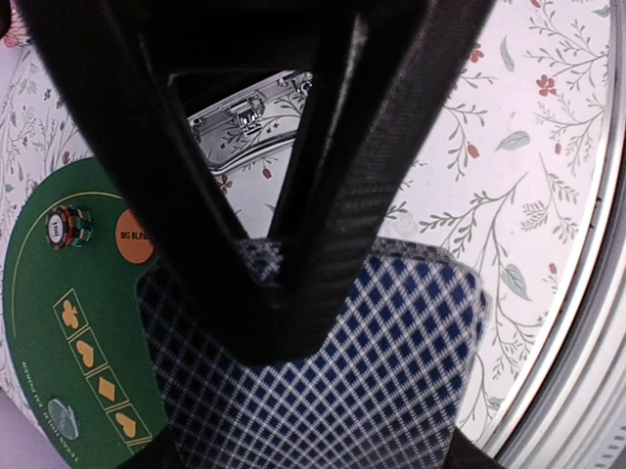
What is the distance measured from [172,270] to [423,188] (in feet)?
0.661

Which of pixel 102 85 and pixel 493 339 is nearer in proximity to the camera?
pixel 102 85

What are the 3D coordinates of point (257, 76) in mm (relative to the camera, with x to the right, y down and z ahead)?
(-35, -102, 204)

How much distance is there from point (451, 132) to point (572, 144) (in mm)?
99

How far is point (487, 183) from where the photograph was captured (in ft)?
0.678

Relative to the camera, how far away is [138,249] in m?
0.263

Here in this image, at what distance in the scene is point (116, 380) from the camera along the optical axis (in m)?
0.282

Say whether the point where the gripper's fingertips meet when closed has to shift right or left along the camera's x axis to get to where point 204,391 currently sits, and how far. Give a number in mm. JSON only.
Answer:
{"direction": "left", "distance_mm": 20}

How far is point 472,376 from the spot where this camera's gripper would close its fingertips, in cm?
17.8

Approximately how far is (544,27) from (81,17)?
302mm

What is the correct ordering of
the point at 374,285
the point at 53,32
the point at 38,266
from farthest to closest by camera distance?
the point at 38,266 → the point at 374,285 → the point at 53,32

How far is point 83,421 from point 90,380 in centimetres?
8.1

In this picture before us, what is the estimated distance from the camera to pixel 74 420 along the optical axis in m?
0.305

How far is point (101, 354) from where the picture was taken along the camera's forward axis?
0.285m

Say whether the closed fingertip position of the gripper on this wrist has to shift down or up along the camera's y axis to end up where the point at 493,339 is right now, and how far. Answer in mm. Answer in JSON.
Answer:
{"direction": "down", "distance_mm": 28}

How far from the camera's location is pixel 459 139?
8.26 inches

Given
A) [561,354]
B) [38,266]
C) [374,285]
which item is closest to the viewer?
[374,285]

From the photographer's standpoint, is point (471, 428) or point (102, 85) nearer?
point (102, 85)

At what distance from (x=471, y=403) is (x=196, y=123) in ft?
0.959

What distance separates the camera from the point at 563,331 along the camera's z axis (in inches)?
8.12

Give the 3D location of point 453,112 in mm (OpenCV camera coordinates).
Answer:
(100, -83, 210)

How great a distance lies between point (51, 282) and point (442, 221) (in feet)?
1.319

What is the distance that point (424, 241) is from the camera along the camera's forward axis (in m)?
0.218

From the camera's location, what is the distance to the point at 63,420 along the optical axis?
30.6cm

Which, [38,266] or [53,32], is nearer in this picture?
[53,32]

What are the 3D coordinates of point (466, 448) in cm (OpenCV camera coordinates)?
(3.3, 4.7, 5.6)

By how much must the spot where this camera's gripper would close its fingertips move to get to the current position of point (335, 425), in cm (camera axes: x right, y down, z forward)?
(0.5, -1.2, -3.4)
